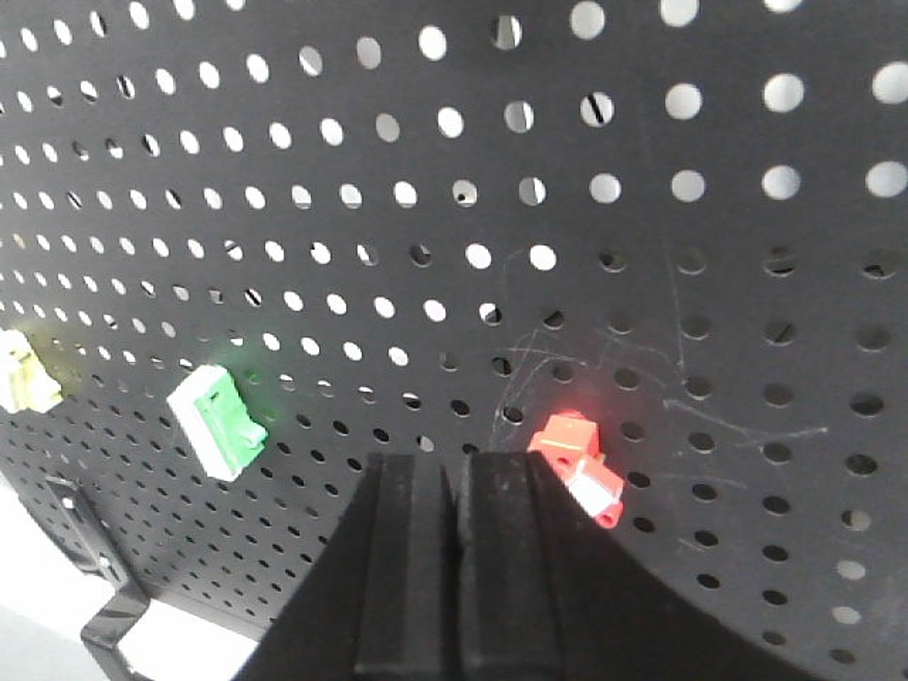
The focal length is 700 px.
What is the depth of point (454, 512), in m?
0.10
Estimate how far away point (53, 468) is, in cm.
38.6
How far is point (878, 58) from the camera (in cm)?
11.8
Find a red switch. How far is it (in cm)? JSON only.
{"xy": [569, 440], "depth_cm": 17.6}
